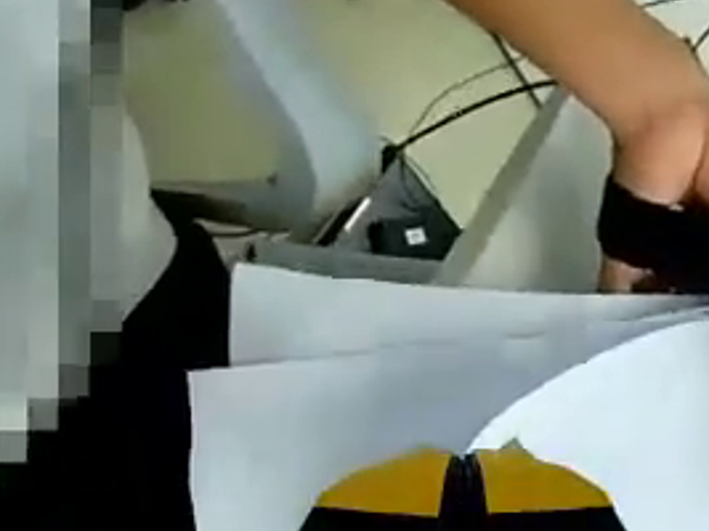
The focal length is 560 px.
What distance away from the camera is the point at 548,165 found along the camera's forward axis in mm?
289

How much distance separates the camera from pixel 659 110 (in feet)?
0.63

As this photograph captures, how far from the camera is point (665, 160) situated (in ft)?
0.64

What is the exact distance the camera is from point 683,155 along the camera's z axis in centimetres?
19.2

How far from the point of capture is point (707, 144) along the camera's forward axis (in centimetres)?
19.0

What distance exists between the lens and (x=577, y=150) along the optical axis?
0.32m

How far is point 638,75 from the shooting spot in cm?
19.2
